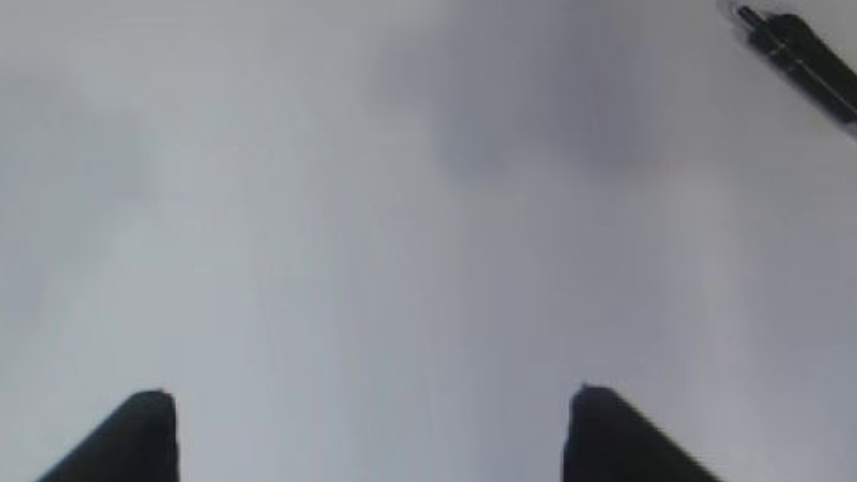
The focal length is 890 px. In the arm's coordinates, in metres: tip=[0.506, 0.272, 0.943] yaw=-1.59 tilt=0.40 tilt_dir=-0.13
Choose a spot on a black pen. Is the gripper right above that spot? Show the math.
Black pen: pixel (781, 38)
Spot straight below the gripper: (337, 333)
Error right in the image ≈ 0.143 m
Error up in the image ≈ 0.098 m
Image right, in the arm's axes = (cos(yaw), sin(yaw)) = (cos(-1.59), sin(-1.59)) = (-0.019, -1.000)
Image up, in the arm's axes = (-sin(yaw), cos(yaw)) = (1.000, -0.019)
Move = error right × image right + error up × image up = 0.143 × (-0.019, -1.000) + 0.098 × (1.000, -0.019) = (0.095, -0.145) m
Goal = tip + move = (0.506, 0.272) + (0.095, -0.145) = (0.601, 0.127) m
Distance to move = √(0.095² + (-0.145)²) = 0.173 m
Lined up (within 0.02 m)? 0.173 ≥ 0.02, so no
